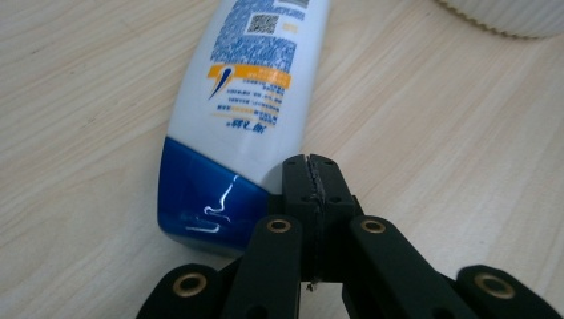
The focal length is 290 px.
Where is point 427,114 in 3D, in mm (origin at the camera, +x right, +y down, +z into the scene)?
(82, -25, 162)

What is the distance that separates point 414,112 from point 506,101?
0.061m

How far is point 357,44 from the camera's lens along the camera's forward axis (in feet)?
0.592

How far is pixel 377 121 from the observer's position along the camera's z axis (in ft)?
0.515

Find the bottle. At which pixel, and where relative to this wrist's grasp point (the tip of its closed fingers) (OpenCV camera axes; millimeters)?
[246,100], offset (-24, -32, 6)

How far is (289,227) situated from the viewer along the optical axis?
7.0cm

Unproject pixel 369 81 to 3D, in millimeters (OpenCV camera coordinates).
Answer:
(51, -46, 168)

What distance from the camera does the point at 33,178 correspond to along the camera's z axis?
0.128 m

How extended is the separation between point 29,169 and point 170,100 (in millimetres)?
70

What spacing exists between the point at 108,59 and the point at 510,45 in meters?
0.253

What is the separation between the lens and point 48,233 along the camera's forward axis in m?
0.119

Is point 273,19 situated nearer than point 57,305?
No

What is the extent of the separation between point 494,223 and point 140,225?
0.537ft

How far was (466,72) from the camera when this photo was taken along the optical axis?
0.179 meters

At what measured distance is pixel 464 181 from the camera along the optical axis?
0.480ft

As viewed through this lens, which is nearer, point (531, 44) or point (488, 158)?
point (488, 158)

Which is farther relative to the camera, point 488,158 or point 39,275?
point 488,158

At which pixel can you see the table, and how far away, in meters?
(431, 133), 0.157 meters

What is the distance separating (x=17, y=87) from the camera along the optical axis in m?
0.147
